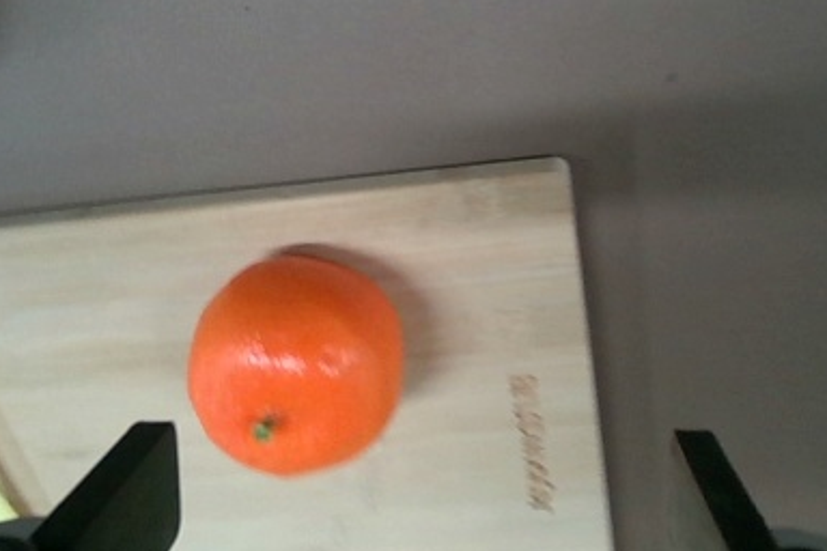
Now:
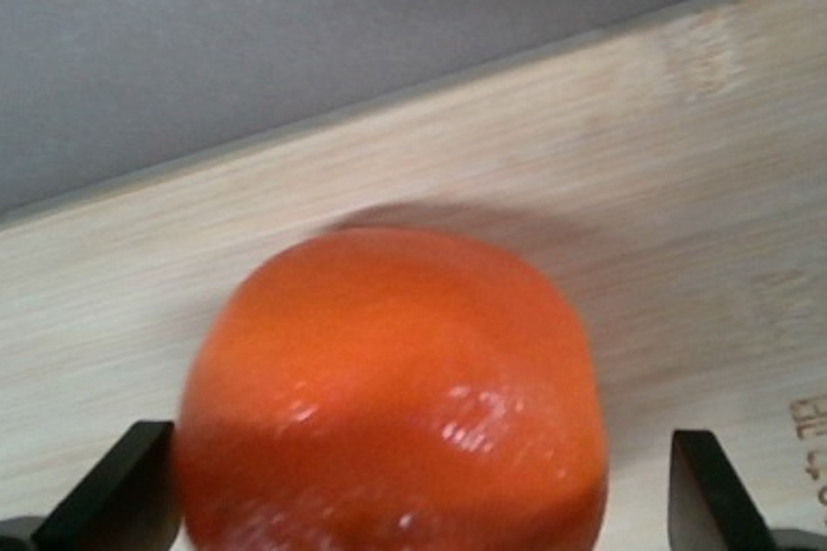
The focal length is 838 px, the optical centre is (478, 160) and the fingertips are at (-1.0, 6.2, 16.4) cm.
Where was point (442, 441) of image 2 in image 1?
[319, 370]
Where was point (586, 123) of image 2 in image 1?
[420, 221]
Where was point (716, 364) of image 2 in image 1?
[473, 351]
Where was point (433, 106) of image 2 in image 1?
[342, 198]
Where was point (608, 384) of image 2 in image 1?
[415, 353]
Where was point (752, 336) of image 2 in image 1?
[493, 340]
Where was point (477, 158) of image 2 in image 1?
[361, 228]
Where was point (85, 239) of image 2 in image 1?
[140, 233]
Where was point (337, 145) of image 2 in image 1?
[287, 209]
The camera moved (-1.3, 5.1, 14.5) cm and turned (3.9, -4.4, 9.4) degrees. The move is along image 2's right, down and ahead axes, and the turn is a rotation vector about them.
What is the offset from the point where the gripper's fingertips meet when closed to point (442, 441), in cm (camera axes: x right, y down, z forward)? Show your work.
Same point in image 1: (319, 370)
Lens distortion: small, but the shift is too small to rely on once the turn is undone
Depth ≈ 12.3 cm
Right of the camera = (x − centre x) × depth / focal length = (442 − 478) × 12.3 / 838 = -0.5 cm
Down from the camera = (y − centre y) × depth / focal length = (441 − 160) × 12.3 / 838 = 4.1 cm
Offset = (right, down, depth) − fingertips = (-0.5, 4.1, 12.3) − (-1.0, 6.2, 16.4) = (0.5, -2.1, -4.1) cm
If I closed now, would that point be between the fingertips? no
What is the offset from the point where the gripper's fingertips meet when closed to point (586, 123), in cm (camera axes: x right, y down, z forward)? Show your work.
Same point in image 1: (420, 221)
Lens distortion: small
With the camera's turn undone = (420, 221) rotated by (-3.9, 4.4, -9.4) degrees = (499, 282)
Shift in y = 282 − 123 = 159 px
Pixels from centre = 282 − 160 = 122 px
Depth = (focal length × move down − pixels from centre × move ahead) / shift = (838 × 5.1 − 122 × 14.5) / 159 = (4273.8 − 1769) / 159 = 2504.8 / 159 = 15.8 cm
Right of the camera = (x − centre x) × depth / focal length = (586 − 478) × 15.8 / 838 = 2.0 cm
Down from the camera = (y − centre y) × depth / focal length = (123 − 160) × 15.8 / 838 = -0.7 cm
Offset = (right, down, depth) − fingertips = (2.0, -0.7, 15.8) − (-1.0, 6.2, 16.4) = (3.0, -6.9, -0.6) cm
If I closed now, would that point be between the fingertips? no
